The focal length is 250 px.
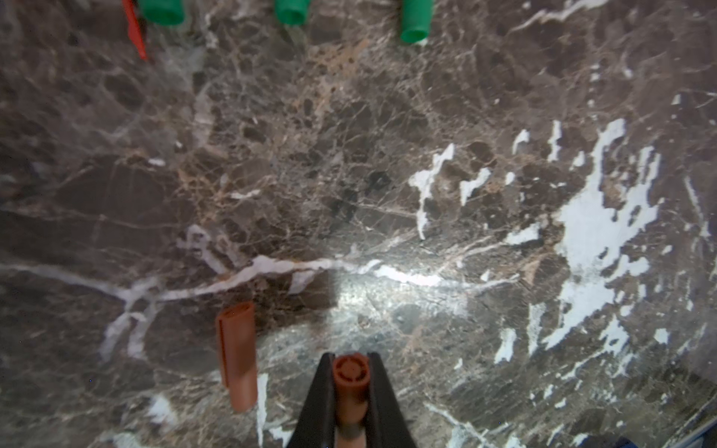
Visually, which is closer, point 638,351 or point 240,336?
point 240,336

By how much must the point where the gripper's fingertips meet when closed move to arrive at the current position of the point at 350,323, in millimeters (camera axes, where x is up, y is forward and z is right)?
(5, 28, 2)

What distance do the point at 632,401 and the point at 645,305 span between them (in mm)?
94

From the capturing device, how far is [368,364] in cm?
8.1

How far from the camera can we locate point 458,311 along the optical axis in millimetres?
141

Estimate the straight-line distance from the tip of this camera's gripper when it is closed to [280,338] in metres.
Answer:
0.04

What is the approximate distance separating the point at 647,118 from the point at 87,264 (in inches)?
11.51

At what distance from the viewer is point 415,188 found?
118mm

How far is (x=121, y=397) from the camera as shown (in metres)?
0.10

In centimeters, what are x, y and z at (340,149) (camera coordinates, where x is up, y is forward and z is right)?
(2.9, 10.3, -0.4)

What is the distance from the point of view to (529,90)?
4.94 inches

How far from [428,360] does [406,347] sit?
18 mm

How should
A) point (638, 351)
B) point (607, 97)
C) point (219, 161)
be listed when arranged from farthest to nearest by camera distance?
point (638, 351) > point (607, 97) > point (219, 161)

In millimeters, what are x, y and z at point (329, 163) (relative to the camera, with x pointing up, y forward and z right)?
(23, 103, -8)

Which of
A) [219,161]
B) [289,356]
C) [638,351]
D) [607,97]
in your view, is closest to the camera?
[219,161]

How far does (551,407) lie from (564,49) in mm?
225

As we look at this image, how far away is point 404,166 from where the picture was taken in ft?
0.37

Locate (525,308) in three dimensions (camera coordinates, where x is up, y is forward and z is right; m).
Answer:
(-0.050, 0.157, 0.111)

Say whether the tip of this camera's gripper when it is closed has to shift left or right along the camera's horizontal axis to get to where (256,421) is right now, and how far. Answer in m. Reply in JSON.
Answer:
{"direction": "left", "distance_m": 0.042}

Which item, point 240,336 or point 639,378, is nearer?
point 240,336

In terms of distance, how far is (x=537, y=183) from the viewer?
0.14 meters

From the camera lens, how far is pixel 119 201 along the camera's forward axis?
0.09m

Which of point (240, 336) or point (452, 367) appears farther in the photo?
point (452, 367)

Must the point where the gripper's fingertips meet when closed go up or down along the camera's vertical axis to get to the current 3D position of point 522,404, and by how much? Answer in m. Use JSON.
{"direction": "down", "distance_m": 0.069}

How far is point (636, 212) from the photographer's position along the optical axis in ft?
0.56

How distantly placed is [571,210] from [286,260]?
169 millimetres

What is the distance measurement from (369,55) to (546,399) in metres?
0.24
